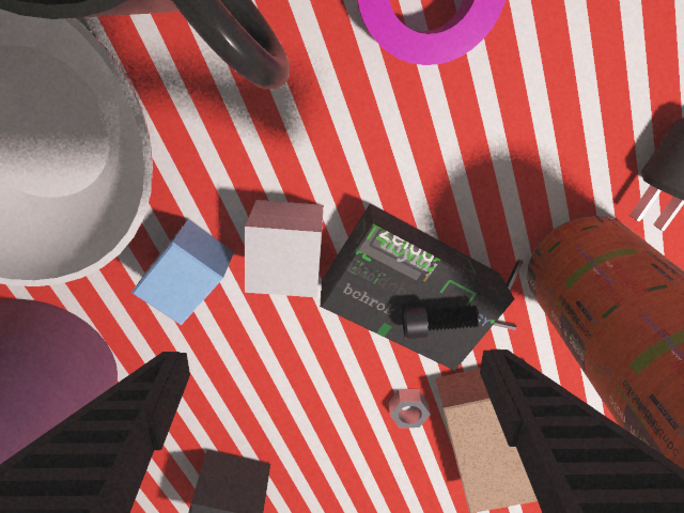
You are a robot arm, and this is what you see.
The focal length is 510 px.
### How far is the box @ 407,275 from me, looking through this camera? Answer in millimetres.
222

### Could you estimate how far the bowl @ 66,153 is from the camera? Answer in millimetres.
220

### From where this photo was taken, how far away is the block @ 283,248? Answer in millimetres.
211

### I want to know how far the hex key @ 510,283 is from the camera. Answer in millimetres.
251

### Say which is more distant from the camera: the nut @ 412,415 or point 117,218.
nut @ 412,415

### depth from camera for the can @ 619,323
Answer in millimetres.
174

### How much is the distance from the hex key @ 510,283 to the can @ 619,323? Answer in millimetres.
78

